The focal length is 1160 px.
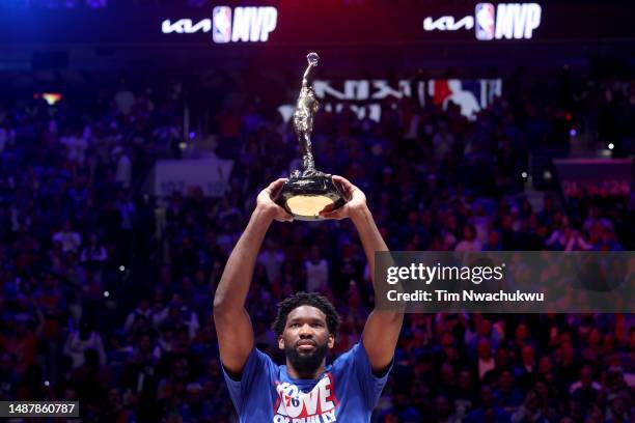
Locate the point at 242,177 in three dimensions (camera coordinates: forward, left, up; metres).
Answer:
(14.21, 0.92, 0.41)

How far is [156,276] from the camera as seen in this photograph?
12742 mm

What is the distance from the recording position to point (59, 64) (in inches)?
653

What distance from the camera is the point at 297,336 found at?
13.9 feet

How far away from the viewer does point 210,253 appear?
486 inches

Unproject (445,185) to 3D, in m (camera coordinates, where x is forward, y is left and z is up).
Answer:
(13.69, -1.51, 0.31)

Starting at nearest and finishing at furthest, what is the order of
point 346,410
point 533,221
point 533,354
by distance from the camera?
point 346,410 → point 533,354 → point 533,221

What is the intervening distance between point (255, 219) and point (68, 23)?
9961 mm

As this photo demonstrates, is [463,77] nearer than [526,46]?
No

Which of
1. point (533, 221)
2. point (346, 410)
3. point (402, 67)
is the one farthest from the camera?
point (402, 67)

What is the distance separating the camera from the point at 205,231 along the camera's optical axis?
42.5 ft

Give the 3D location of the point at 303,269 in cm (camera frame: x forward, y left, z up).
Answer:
(1173, 14, -58)

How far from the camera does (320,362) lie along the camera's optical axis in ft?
13.9

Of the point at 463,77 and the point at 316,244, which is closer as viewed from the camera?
the point at 316,244

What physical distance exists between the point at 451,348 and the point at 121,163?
20.9 feet

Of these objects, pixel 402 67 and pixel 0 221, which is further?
pixel 402 67

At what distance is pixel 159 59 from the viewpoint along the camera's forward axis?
55.8 feet

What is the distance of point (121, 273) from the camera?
13.0 metres

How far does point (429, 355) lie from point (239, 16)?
486 cm

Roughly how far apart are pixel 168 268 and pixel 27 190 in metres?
2.99

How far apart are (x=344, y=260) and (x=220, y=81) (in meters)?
6.33

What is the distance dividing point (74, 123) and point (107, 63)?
131 cm

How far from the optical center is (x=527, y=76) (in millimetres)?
18359
